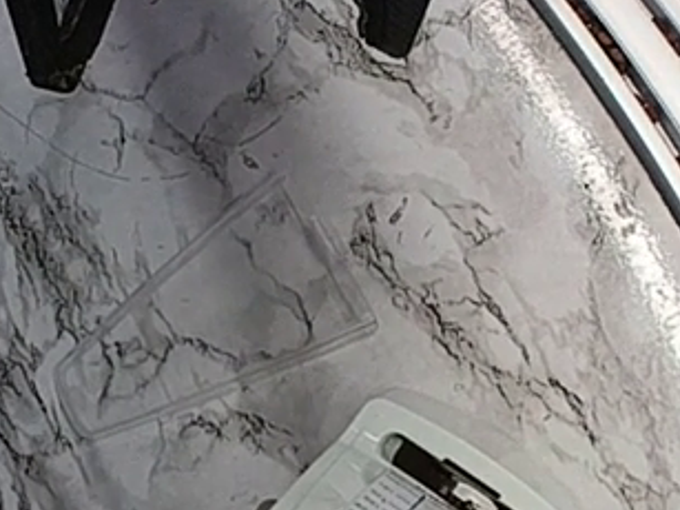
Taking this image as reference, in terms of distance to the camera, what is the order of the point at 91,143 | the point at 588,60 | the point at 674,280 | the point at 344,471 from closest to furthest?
the point at 344,471 < the point at 674,280 < the point at 588,60 < the point at 91,143

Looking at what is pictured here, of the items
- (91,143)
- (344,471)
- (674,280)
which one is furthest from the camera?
(91,143)

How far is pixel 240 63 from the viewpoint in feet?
1.124

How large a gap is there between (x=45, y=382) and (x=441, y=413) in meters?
0.179

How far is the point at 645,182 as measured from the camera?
28.8 cm

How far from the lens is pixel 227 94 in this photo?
33.9cm

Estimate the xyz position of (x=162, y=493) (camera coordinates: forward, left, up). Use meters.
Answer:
(0.295, 0.073, -0.099)

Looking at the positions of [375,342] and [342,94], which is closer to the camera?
[375,342]

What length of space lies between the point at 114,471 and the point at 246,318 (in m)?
0.088

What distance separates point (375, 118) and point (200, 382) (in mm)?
135

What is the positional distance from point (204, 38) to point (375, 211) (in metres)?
0.125

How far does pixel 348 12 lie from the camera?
338 mm

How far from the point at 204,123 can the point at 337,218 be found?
0.080 m

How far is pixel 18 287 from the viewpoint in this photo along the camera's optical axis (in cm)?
33.7

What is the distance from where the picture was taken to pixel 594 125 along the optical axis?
0.300 metres

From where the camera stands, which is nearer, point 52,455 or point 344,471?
point 344,471

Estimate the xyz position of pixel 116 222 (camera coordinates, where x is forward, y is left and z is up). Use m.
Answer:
(0.334, 0.102, 0.016)

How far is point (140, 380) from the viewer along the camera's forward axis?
311 mm

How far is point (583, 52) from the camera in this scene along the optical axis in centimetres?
31.1

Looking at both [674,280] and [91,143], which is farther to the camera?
[91,143]

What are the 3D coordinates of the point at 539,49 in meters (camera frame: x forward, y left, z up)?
(0.314, -0.088, 0.090)

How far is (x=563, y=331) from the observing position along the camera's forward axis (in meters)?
0.281

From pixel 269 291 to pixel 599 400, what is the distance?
0.140 m
